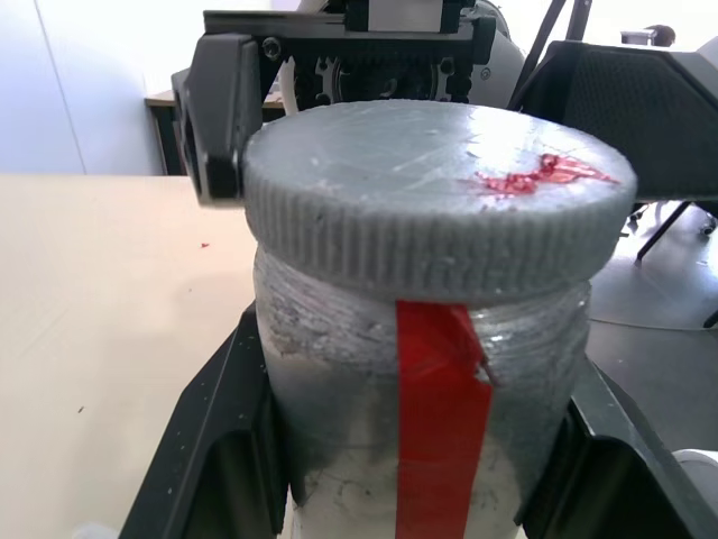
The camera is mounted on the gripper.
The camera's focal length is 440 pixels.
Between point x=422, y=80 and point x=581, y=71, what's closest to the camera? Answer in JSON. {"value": "point x=581, y=71"}
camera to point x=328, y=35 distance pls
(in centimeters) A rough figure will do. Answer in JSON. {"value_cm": 10}
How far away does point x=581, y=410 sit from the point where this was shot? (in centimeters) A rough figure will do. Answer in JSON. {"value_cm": 6}
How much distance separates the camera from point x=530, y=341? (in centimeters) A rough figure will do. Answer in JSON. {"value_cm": 5}
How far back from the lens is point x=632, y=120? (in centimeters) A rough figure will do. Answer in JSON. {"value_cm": 8}
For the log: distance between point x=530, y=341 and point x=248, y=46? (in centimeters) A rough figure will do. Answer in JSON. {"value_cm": 8}
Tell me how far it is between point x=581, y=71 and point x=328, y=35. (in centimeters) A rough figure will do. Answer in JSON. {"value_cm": 6}
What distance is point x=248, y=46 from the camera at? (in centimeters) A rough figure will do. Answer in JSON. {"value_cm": 9}
